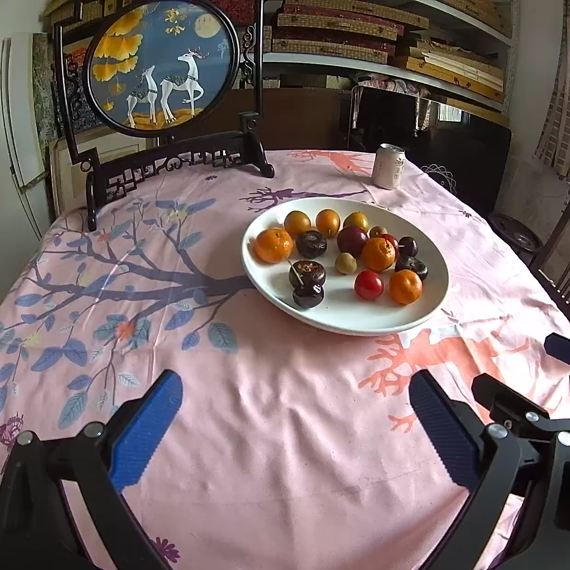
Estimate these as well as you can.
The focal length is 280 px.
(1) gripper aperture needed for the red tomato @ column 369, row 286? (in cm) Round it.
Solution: About 3 cm.
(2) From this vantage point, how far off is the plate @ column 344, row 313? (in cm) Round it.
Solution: About 29 cm.
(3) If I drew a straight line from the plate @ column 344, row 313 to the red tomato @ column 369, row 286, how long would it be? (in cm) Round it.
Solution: About 4 cm.
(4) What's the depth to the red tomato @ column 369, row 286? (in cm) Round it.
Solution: About 29 cm.
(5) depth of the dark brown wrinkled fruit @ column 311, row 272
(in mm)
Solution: About 290 mm.
